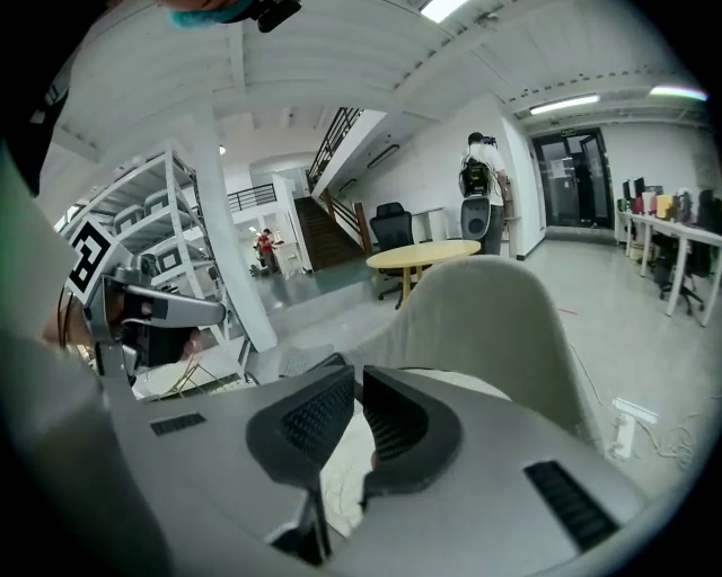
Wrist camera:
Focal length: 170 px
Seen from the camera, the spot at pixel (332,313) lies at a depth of 201.5 cm.
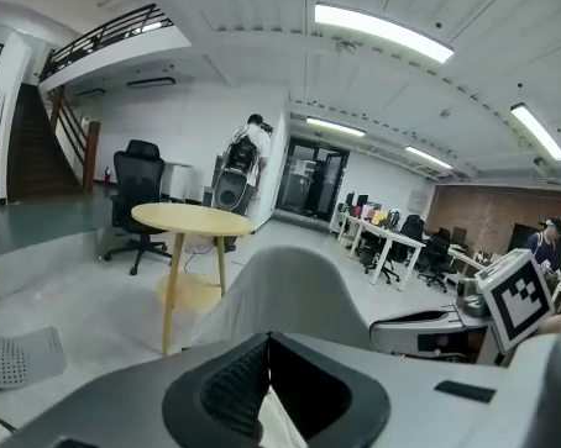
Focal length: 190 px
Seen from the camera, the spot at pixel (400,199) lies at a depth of 479.1 cm.
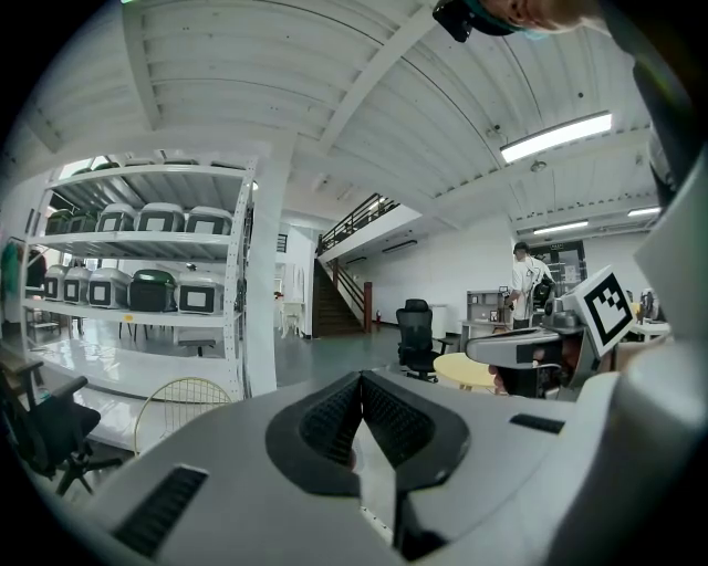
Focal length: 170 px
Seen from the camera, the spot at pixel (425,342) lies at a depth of 203.1 cm.
